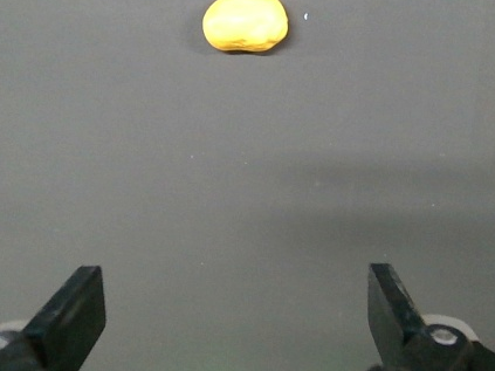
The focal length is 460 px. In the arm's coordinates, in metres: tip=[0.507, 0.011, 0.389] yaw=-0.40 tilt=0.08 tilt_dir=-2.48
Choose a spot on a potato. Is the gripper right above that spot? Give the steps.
Potato: at (245, 23)
Spot straight below the gripper: (270, 122)
Gap right in the image ≈ -0.024 m
Gap up in the image ≈ 0.116 m
Image right, in the arm's axes = (cos(yaw), sin(yaw)) = (cos(-0.40), sin(-0.40)) = (0.921, -0.389)
Image up, in the arm's axes = (-sin(yaw), cos(yaw)) = (0.389, 0.921)
Move = gap right × image right + gap up × image up = -0.024 × (0.921, -0.389) + 0.116 × (0.389, 0.921) = (0.023, 0.116) m
New position = tip + move = (0.507, 0.011) + (0.023, 0.116) = (0.530, 0.127) m
Length of the move = √(0.023² + 0.116²) = 0.118 m
Lined up (within 0.02 m)? 0.118 ≥ 0.02, so no
